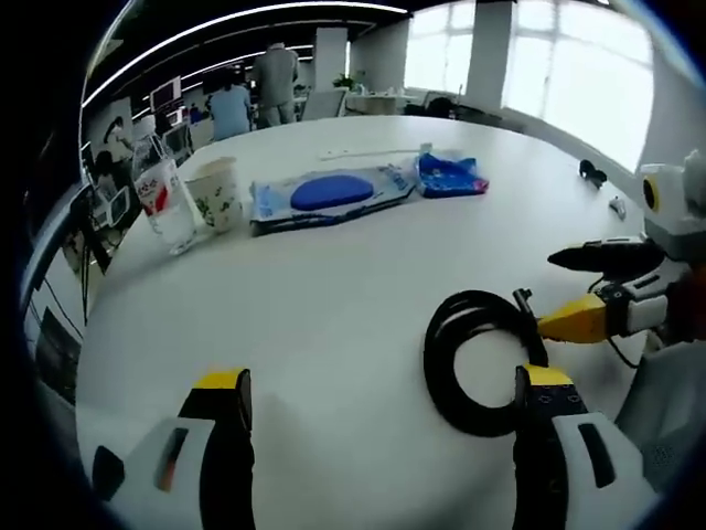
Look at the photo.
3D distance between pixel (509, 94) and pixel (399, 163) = 285.1 cm.
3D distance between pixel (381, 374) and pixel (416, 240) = 14.8 cm.
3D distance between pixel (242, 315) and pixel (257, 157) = 45.9 cm.
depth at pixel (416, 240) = 24.3 cm.
